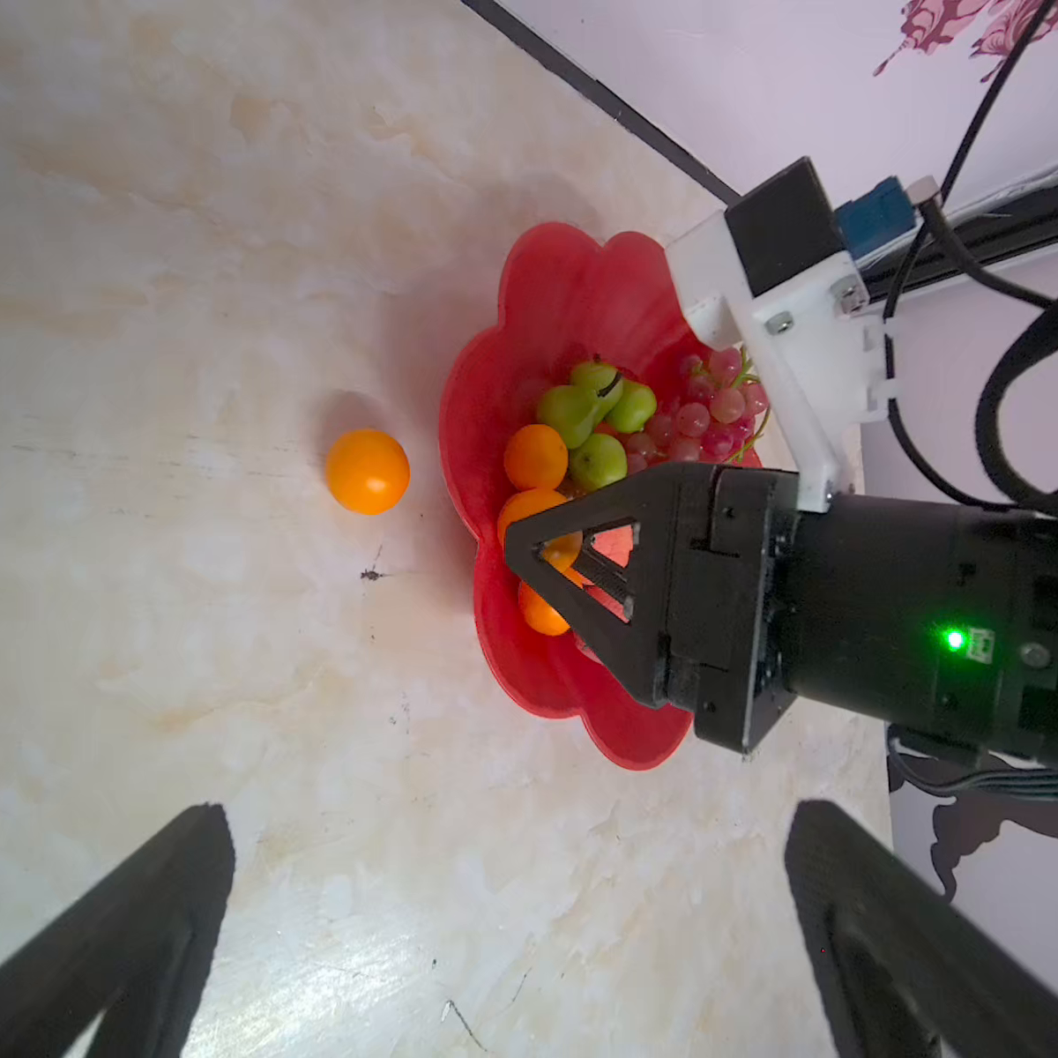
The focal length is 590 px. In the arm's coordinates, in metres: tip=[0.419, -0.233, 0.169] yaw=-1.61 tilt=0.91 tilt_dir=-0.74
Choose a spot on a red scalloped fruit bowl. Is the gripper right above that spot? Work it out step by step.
Red scalloped fruit bowl: pixel (550, 293)
Where the gripper would land: (222, 723)
Error right in the picture ≈ 0.127 m
Error up in the picture ≈ 0.182 m
Picture right, in the arm's axes = (cos(yaw), sin(yaw)) = (cos(-1.61), sin(-1.61)) = (-0.039, -0.999)
Picture up, in the arm's axes = (-sin(yaw), cos(yaw)) = (0.999, -0.039)
Move = error right × picture right + error up × picture up = 0.127 × (-0.039, -0.999) + 0.182 × (0.999, -0.039) = (0.177, -0.134) m
New position = tip + move = (0.419, -0.233) + (0.177, -0.134) = (0.596, -0.367) m
Length of the move = √(0.177² + (-0.134)²) = 0.222 m
Lined up (within 0.02 m)? 0.222 ≥ 0.02, so no
